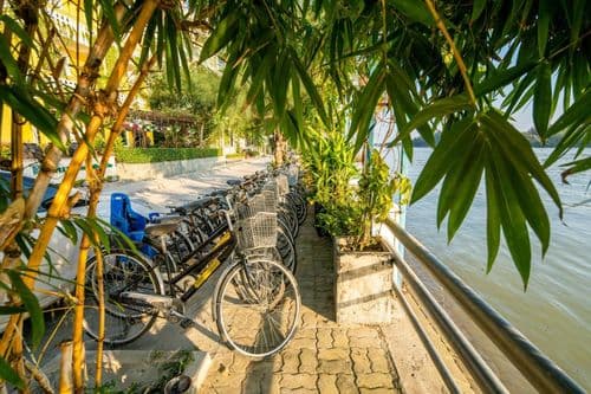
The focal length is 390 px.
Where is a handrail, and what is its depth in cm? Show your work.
Position in the image: (493, 322)
Endpoints: (387, 220), (583, 393)
Size in the image = sqrt((583 - 387)^2 + (393 - 220)^2) = 261 px
Physical size: about 130.4 cm
Depth = focal length * physical size / size in the image = 390 * 130.4 / 261 = 194.9 cm
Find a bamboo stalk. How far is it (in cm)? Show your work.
Position in the image: (72, 178)
Endpoints: (76, 391), (147, 0)
Size in the image = sqrt((147 - 76)^2 + (391 - 0)^2) = 397 px
Physical size: about 194.0 cm
Depth = focal length * physical size / size in the image = 390 * 194.0 / 397 = 190.6 cm
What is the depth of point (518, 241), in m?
1.48
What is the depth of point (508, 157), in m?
1.49
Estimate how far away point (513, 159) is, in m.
1.48
